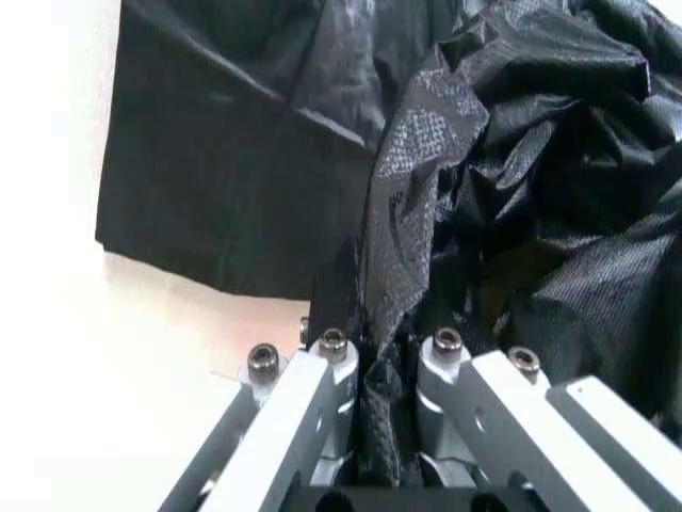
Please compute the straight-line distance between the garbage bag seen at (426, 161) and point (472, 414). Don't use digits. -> Six centimetres.
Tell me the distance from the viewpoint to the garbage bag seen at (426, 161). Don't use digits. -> Eleven centimetres.
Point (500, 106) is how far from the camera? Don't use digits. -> Thirteen centimetres.
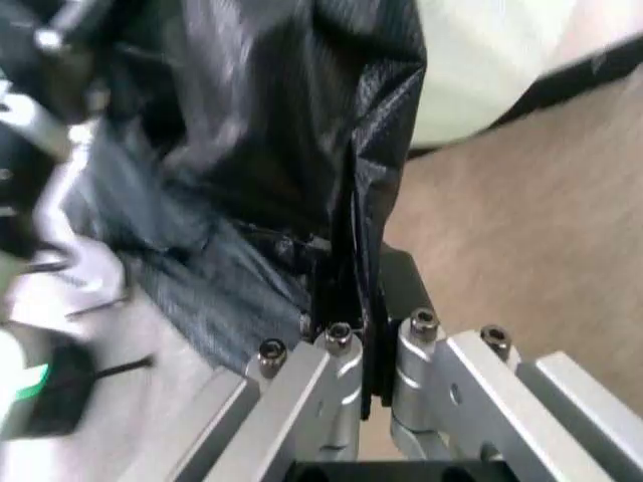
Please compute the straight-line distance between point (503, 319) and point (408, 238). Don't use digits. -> Twenty centimetres.
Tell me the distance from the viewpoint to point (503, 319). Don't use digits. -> Forty-seven centimetres.
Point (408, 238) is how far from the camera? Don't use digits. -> Sixty-one centimetres.
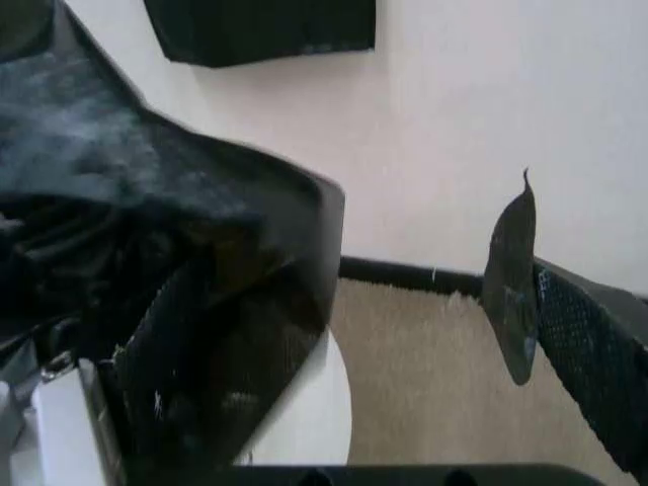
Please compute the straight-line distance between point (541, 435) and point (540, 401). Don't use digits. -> Four centimetres.
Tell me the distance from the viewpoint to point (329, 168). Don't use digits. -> Fifty-six centimetres.
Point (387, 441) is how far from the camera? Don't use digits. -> Fifty-five centimetres.
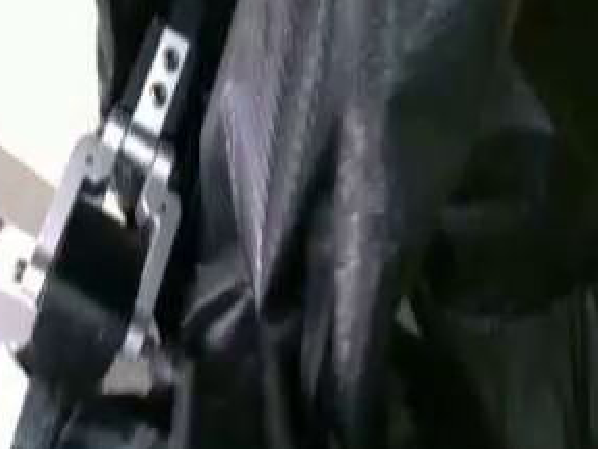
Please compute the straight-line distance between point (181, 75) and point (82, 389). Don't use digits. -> Eight centimetres.
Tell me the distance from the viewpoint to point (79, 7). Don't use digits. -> Fifty-five centimetres.
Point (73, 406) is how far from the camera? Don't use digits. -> Nineteen centimetres.
